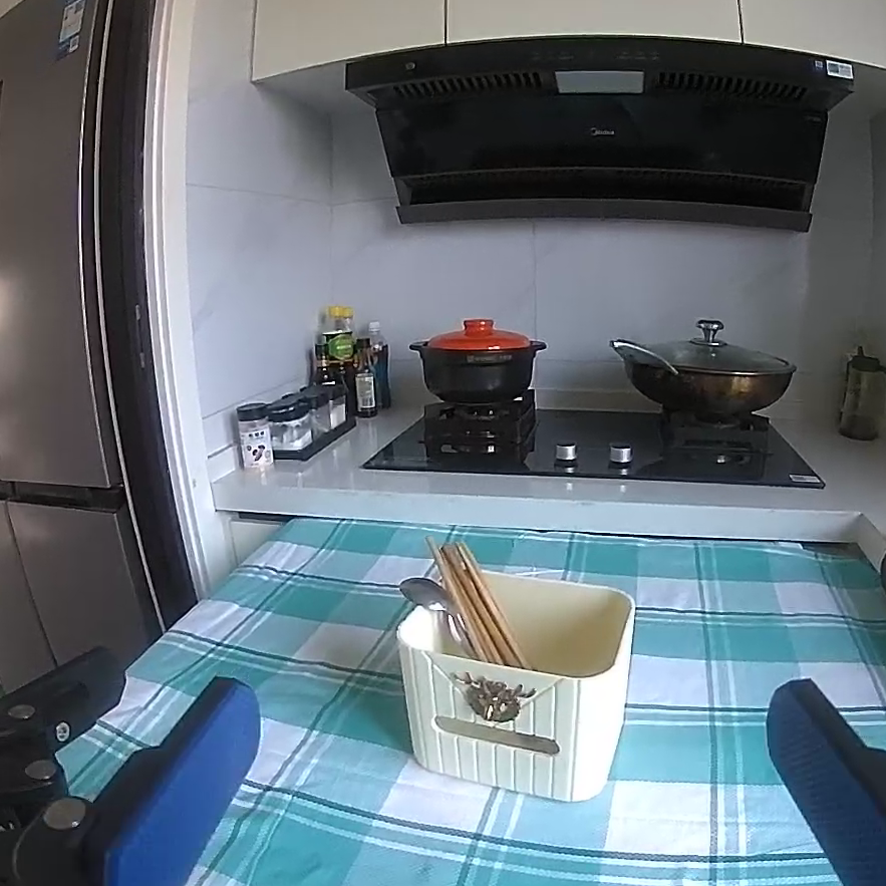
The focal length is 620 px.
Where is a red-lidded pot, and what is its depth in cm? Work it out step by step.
Location: (480, 363)
Endpoints: (426, 385), (535, 341)
Size in the image = sqrt((535 - 426)^2 + (385 - 341)^2) = 118 px
Physical size: about 21.5 cm
Distance = focal length * physical size / size in the image = 620 * 21.5 / 118 = 113.0 cm
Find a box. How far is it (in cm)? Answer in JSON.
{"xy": [547, 730], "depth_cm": 40.9}
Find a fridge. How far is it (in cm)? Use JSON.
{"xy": [6, 322], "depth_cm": 86.9}
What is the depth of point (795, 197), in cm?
106.2
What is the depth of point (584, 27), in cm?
78.9
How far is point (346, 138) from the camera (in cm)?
126.0
